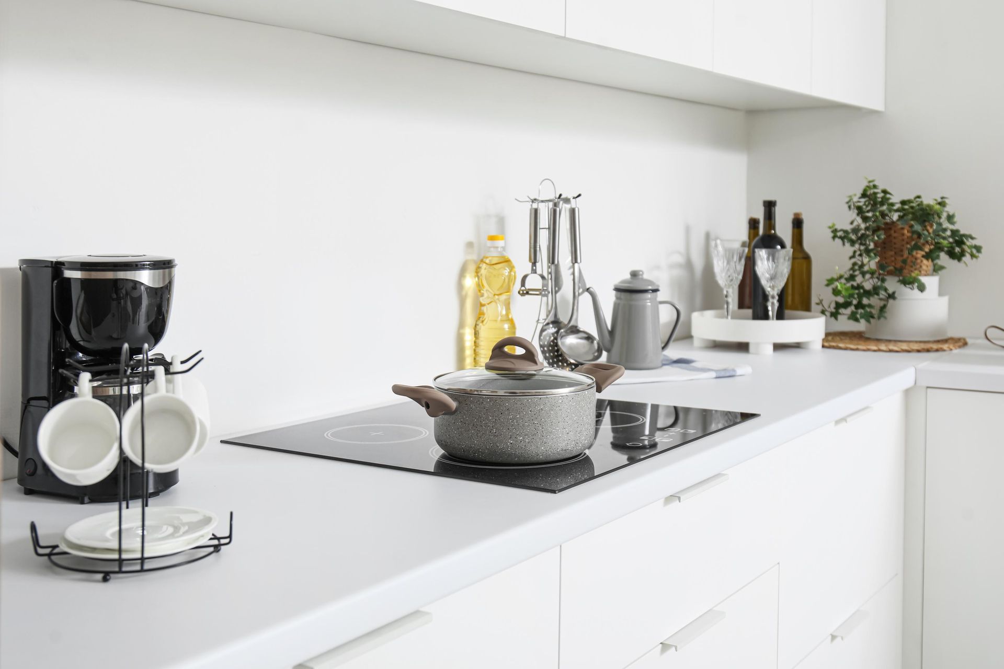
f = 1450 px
Prompt: closest to cam between the blue striped kitchen towel at (682, 371) and the black coffee maker at (91, 343)?
Response: black coffee maker

Prompt: What is the depth value of the gray speckled cooking pot at (515, 407)? In feet, please. Leave out the unit.
Response: 5.9

Prompt: How far is pixel (241, 111) from me, looking through this camera? In feet, please. Leave out the unit.
Response: 6.9

